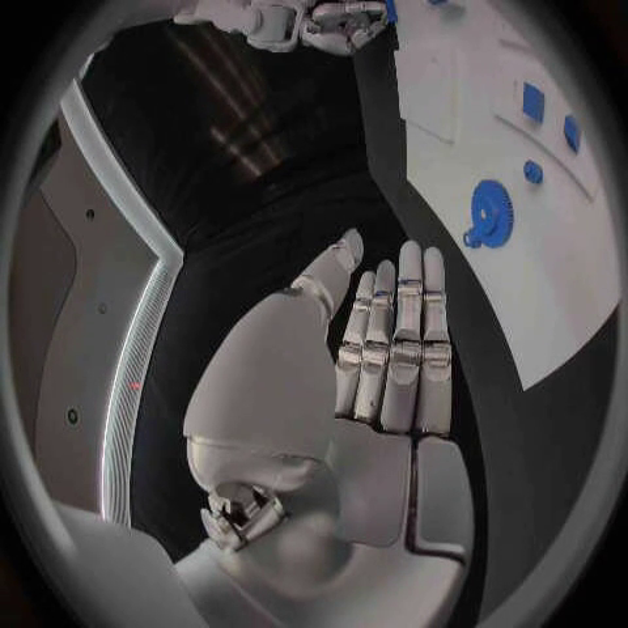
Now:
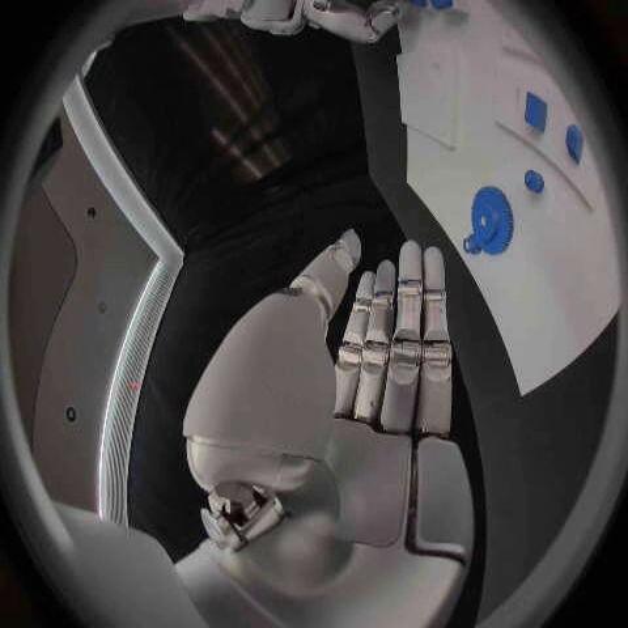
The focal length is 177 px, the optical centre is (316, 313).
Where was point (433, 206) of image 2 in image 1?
[433, 201]
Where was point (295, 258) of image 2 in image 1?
[294, 256]
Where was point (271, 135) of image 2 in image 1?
[269, 133]
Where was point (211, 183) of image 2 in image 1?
[210, 183]
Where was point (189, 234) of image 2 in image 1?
[188, 234]
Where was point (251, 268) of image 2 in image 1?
[251, 267]
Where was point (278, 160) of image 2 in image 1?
[276, 158]
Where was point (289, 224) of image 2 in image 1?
[289, 222]
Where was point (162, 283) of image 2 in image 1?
[162, 283]
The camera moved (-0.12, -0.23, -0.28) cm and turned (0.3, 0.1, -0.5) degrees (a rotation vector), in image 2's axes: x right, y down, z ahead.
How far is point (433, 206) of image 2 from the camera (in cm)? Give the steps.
Same point in image 1: (433, 201)
Lens distortion: too large to triangulate
Depth by eye ≈ 25.3 cm
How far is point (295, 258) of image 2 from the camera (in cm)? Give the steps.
Same point in image 1: (294, 256)
Lens distortion: too large to triangulate
Depth by eye ≈ 111.4 cm
